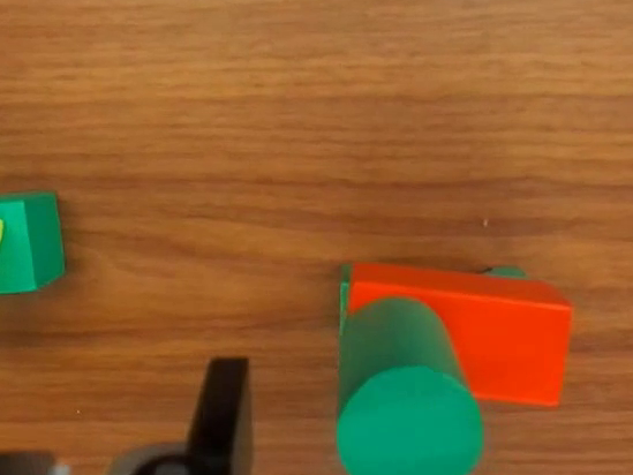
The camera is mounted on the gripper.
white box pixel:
Not in this picture.
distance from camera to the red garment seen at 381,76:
Not in this picture.
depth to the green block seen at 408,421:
173 mm.
